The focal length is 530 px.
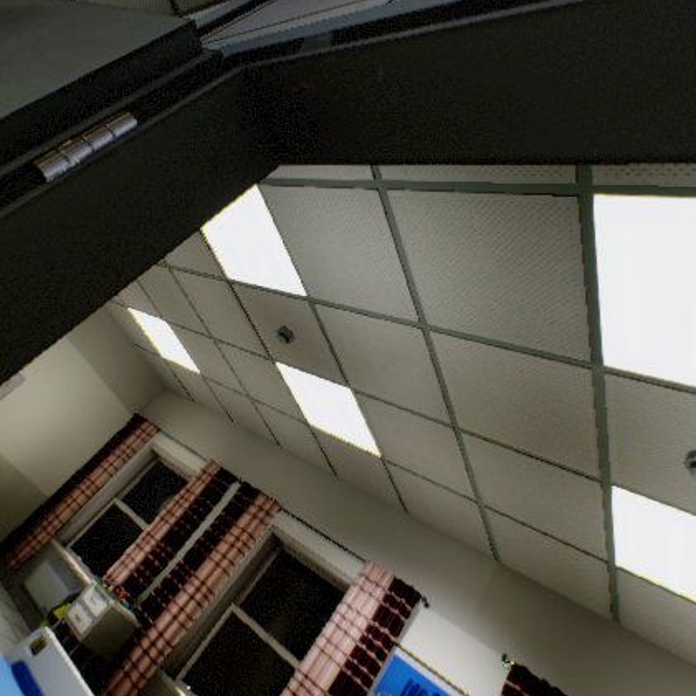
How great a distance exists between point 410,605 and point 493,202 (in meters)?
4.03

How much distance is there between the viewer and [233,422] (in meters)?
7.70

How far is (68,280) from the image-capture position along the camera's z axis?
806 millimetres

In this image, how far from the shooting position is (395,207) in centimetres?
273

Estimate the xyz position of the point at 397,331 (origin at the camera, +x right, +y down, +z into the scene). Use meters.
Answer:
(0.32, -0.12, 3.54)

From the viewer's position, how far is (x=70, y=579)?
21.5ft

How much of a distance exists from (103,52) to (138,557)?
6490 mm

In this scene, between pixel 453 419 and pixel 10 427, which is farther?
pixel 10 427

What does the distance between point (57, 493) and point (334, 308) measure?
5962 millimetres

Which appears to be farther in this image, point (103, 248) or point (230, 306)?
point (230, 306)

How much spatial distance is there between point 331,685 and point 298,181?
4.22 metres

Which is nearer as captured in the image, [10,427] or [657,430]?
[657,430]

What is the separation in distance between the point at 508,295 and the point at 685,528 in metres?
1.75

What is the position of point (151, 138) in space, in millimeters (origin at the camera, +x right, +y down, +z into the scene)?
(-334, -356, 848)

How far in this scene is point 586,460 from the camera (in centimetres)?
332

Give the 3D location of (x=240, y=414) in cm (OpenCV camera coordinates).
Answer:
(-147, 87, 718)

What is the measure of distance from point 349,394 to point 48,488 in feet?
18.5

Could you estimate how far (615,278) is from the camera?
2285 millimetres

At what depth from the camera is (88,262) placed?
32.4 inches

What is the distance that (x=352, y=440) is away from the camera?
17.6 feet

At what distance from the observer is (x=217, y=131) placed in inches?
37.0

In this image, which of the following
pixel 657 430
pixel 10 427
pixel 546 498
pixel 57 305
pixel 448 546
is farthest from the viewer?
pixel 10 427

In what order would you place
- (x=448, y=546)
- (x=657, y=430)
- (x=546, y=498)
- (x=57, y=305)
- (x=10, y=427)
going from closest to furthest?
(x=57, y=305) < (x=657, y=430) < (x=546, y=498) < (x=448, y=546) < (x=10, y=427)
